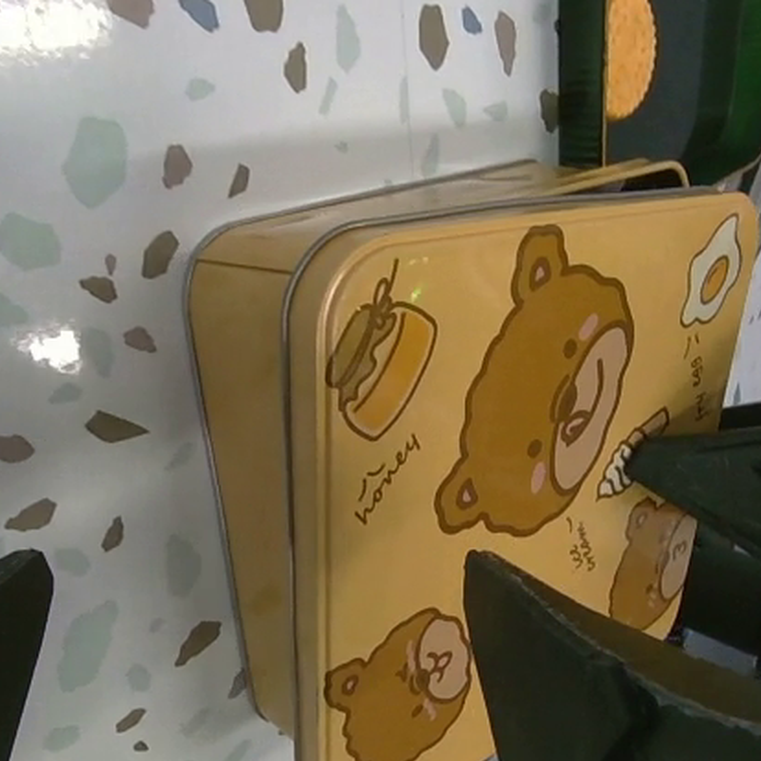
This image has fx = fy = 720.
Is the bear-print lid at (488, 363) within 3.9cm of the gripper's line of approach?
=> No.
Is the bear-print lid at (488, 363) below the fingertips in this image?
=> No.
